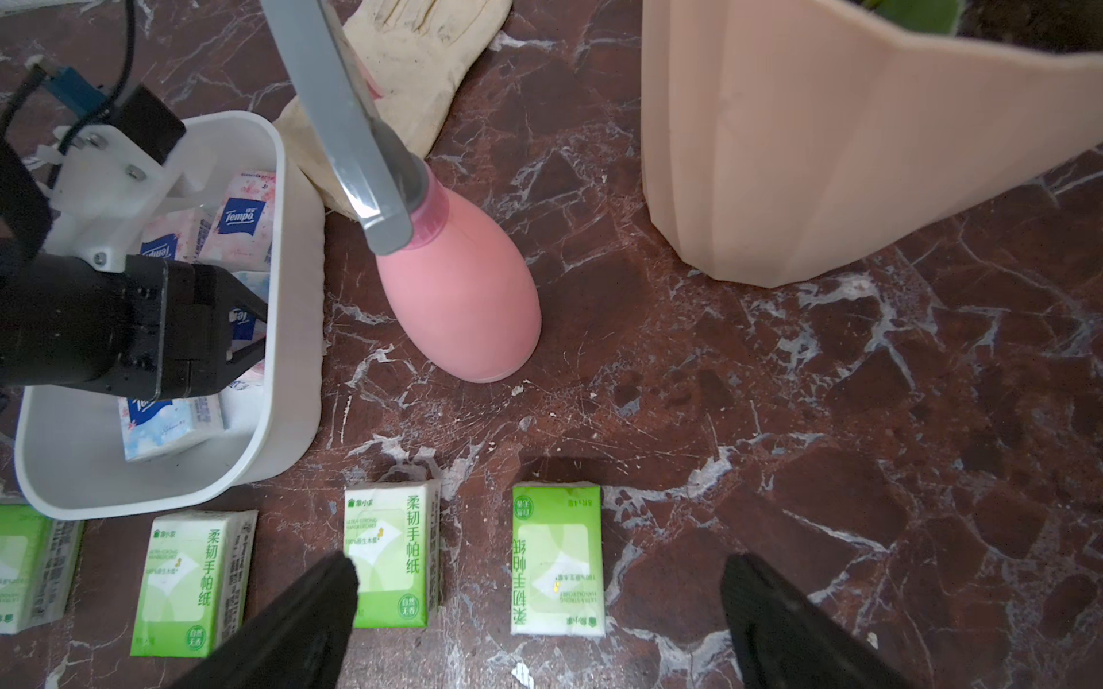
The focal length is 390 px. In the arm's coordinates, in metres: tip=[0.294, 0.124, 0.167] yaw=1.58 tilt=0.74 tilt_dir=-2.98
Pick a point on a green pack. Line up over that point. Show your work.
Green pack: at (557, 510)
Where the gripper would land: (572, 505)
Error right in the picture ≈ -0.008 m
Error up in the picture ≈ -0.003 m
Picture right, in the arm's axes = (cos(yaw), sin(yaw)) = (cos(1.58), sin(1.58)) = (-0.009, 1.000)
Picture up, in the arm's axes = (-sin(yaw), cos(yaw)) = (-1.000, -0.009)
Move = error right × picture right + error up × picture up = -0.008 × (-0.009, 1.000) + (-0.003) × (-1.000, -0.009) = (0.003, -0.008) m
Target = tip + move = (0.294, 0.124) + (0.003, -0.008) = (0.297, 0.116) m
Distance to move = √(0.003² + (-0.008)²) = 0.009 m
Lined up to begin with (within 0.02 m)? 0.009 < 0.02, so yes
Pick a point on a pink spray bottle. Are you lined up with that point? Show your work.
Pink spray bottle: at (454, 271)
Where the gripper would land: (572, 505)
Error right in the picture ≈ -0.043 m
Error up in the picture ≈ 0.095 m
Picture right, in the arm's axes = (cos(yaw), sin(yaw)) = (cos(1.58), sin(1.58)) = (-0.009, 1.000)
Picture up, in the arm's axes = (-sin(yaw), cos(yaw)) = (-1.000, -0.009)
Move = error right × picture right + error up × picture up = -0.043 × (-0.009, 1.000) + 0.095 × (-1.000, -0.009) = (-0.095, -0.044) m
Target = tip + move = (0.294, 0.124) + (-0.095, -0.044) = (0.199, 0.080) m
Distance to move = √((-0.095)² + (-0.044)²) = 0.105 m
Lined up (within 0.02 m)? 0.105 ≥ 0.02, so no
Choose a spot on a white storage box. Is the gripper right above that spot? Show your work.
White storage box: at (273, 410)
Where the gripper would land: (572, 505)
Error right in the picture ≈ -0.169 m
Error up in the picture ≈ 0.049 m
Picture right, in the arm's axes = (cos(yaw), sin(yaw)) = (cos(1.58), sin(1.58)) = (-0.009, 1.000)
Picture up, in the arm's axes = (-sin(yaw), cos(yaw)) = (-1.000, -0.009)
Move = error right × picture right + error up × picture up = -0.169 × (-0.009, 1.000) + 0.049 × (-1.000, -0.009) = (-0.047, -0.169) m
Target = tip + move = (0.294, 0.124) + (-0.047, -0.169) = (0.247, -0.045) m
Distance to move = √((-0.047)² + (-0.169)²) = 0.175 m
Lined up (within 0.02 m)? 0.175 ≥ 0.02, so no
